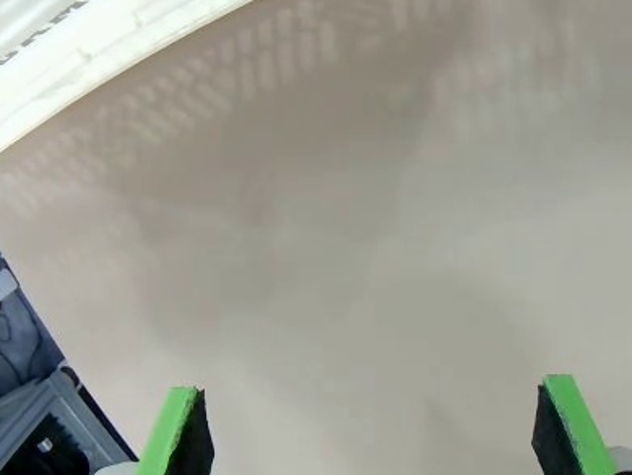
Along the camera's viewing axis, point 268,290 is 335 mm out.
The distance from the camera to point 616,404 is 325 mm.
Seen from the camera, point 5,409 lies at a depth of 1412 mm.
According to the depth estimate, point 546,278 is 306 mm from the camera.
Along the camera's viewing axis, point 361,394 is 350 mm out.
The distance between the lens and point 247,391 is 363 mm.
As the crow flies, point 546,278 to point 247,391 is 194 mm.
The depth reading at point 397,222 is 309 mm.
